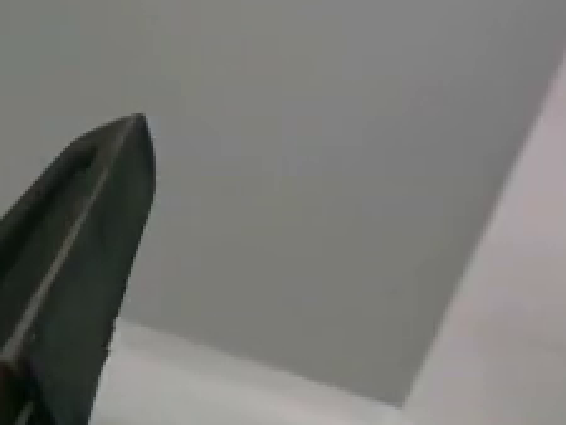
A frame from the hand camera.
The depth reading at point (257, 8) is 478 millimetres.
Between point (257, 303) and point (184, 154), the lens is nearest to point (184, 154).
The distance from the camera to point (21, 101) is 549 millimetres.
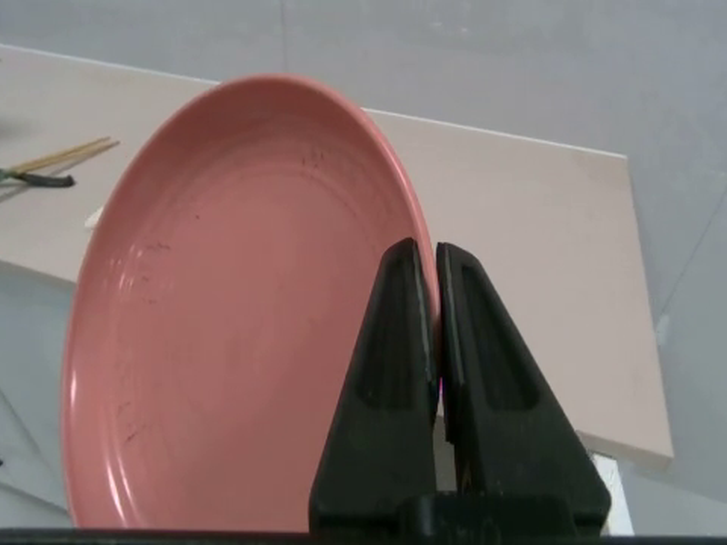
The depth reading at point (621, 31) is 703 millimetres.
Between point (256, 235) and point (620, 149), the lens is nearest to point (256, 235).
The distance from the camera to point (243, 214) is 176 millimetres.
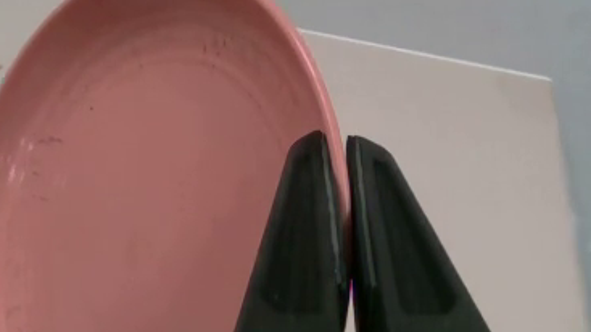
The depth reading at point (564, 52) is 777 millimetres.
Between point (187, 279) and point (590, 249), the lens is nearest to point (187, 279).
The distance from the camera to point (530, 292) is 473 millimetres.
